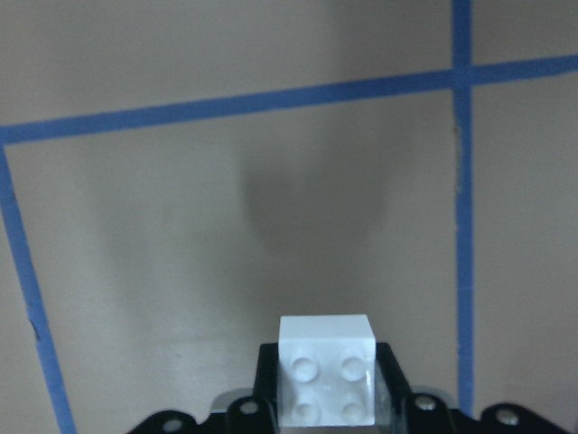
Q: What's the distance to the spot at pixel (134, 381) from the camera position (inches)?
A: Approximately 10.3 inches.
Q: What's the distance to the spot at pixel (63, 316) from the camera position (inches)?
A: Approximately 9.8 inches.
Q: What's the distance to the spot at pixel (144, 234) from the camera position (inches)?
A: Approximately 9.4 inches.
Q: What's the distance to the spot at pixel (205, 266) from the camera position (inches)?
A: Approximately 9.6 inches.
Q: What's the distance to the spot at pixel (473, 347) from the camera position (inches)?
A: Approximately 10.1 inches.
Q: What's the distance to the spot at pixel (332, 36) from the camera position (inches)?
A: Approximately 8.5 inches.
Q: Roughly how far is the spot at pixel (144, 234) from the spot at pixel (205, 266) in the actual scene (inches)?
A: Approximately 1.5 inches.
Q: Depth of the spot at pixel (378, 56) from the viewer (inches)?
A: Approximately 8.6 inches.
